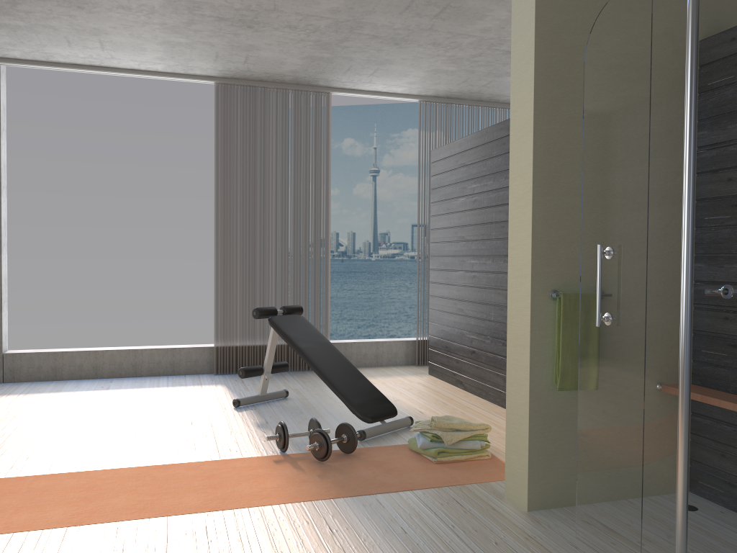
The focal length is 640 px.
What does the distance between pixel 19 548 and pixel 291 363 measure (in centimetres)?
388

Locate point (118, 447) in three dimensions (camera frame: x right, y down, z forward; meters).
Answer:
(-1.45, 0.99, 3.70)

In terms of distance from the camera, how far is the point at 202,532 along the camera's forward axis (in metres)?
2.57

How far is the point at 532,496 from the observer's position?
281cm

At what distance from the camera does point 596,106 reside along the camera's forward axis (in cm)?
239

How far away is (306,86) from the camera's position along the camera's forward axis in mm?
6132

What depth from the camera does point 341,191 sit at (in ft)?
119

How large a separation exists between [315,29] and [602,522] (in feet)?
12.3

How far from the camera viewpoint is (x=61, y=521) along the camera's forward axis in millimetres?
2655

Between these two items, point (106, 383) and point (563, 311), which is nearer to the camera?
point (563, 311)

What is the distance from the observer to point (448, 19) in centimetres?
442

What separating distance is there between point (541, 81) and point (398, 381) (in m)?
3.51

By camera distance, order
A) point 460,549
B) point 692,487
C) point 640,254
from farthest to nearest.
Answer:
point 460,549 → point 640,254 → point 692,487

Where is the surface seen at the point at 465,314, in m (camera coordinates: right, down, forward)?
(0.82, 0.32, 5.38)

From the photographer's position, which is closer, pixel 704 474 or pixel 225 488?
pixel 704 474

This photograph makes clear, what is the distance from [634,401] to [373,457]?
5.62 ft

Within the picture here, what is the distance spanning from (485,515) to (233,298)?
3.81 meters

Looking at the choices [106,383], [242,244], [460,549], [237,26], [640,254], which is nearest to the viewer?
[640,254]

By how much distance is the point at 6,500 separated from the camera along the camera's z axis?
9.46 ft

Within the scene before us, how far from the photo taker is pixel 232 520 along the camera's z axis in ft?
8.82

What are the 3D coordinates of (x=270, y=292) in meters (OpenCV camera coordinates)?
(-0.94, 0.16, 6.12)

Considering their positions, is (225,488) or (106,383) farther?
(106,383)

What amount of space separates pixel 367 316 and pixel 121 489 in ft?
109
